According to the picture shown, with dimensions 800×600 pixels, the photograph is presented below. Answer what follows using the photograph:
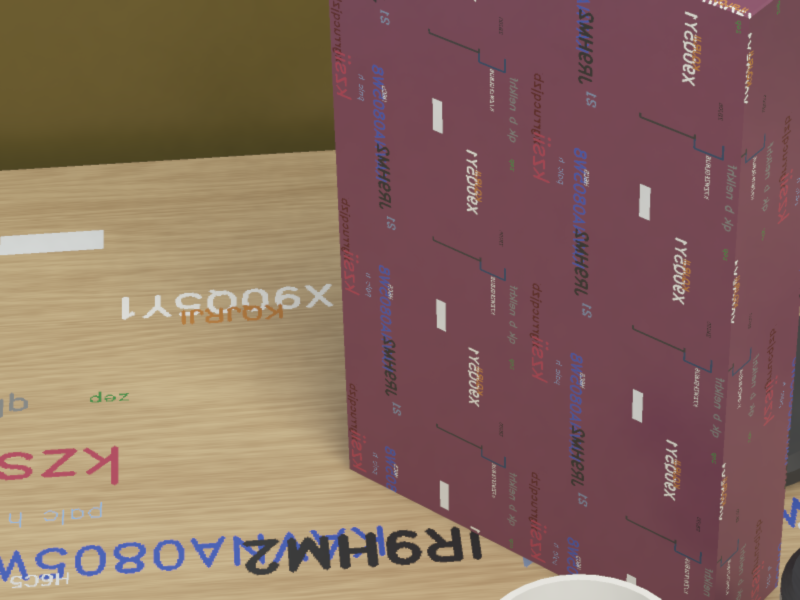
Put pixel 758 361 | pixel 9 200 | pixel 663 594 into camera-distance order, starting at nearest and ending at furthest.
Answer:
pixel 758 361, pixel 663 594, pixel 9 200

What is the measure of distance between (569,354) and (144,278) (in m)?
0.33

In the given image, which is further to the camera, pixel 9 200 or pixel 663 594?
pixel 9 200

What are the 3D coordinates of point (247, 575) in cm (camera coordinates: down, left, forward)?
(12.2, 6.7, 125.2)

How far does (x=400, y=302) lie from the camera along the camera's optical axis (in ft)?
4.01

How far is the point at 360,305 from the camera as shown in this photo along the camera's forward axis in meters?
1.24

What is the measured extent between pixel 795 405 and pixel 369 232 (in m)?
0.23

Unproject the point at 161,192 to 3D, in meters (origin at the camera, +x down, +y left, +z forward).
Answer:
(-0.056, 0.125, 1.490)

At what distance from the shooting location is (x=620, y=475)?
3.892ft

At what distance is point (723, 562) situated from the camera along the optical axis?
118.0 centimetres

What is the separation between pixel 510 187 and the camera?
3.745 ft

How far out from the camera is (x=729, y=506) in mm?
1163

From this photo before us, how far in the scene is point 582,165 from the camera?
3.637 ft

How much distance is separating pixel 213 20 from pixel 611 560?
0.42 m

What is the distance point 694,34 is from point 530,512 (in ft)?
0.92

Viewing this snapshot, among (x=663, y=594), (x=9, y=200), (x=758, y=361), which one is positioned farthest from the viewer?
(x=9, y=200)

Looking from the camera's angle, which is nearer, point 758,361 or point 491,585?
point 758,361

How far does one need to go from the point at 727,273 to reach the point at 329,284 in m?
0.37

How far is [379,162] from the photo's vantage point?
46.67 inches

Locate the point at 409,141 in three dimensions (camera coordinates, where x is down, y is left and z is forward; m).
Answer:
(-0.065, -0.004, 1.167)

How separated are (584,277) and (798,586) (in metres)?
0.15

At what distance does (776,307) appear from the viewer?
3.699 feet

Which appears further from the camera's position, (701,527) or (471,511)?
(471,511)
